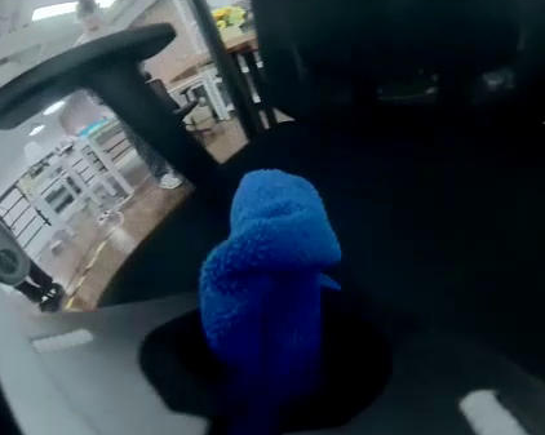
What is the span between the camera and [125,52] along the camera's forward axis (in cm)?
13.4

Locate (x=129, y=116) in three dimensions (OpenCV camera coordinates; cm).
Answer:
(-16.7, -11.1, 17.6)

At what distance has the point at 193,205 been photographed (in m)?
0.216

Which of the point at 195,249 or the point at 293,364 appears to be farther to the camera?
the point at 195,249

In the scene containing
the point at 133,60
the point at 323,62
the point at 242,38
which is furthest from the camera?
the point at 242,38

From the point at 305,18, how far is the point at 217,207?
0.267m

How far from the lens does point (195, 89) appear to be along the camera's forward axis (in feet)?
6.725

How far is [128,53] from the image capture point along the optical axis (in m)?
0.137

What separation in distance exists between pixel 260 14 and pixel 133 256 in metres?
0.355

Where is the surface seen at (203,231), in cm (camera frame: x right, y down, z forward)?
(-6.7, 1.5, 18.6)

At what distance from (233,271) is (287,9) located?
0.310 m

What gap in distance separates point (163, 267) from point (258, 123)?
0.460 metres

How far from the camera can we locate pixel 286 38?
0.675 ft

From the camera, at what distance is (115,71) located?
14.2cm

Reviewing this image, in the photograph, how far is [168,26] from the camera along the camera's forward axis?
0.490 feet

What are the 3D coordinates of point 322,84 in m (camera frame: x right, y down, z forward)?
(0.080, -0.206, 0.258)

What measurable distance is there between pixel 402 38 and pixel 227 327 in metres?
0.322

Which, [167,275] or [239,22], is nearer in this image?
[167,275]

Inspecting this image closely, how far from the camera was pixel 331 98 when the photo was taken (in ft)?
0.903

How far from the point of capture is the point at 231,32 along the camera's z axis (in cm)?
49.4

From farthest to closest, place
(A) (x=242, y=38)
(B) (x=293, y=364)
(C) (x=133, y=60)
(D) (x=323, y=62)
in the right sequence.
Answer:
(A) (x=242, y=38), (D) (x=323, y=62), (C) (x=133, y=60), (B) (x=293, y=364)

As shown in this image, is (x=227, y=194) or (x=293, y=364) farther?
(x=227, y=194)
